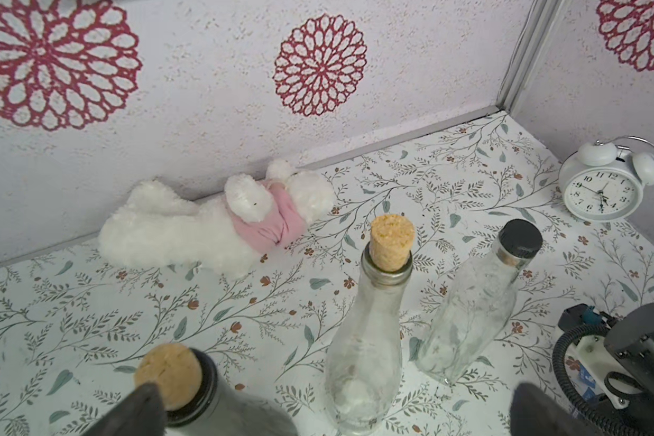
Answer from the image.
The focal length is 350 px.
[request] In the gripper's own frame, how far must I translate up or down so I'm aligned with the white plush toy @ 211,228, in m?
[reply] 0.154 down
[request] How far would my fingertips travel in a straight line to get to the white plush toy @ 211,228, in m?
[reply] 0.409
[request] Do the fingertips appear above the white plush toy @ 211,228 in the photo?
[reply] no
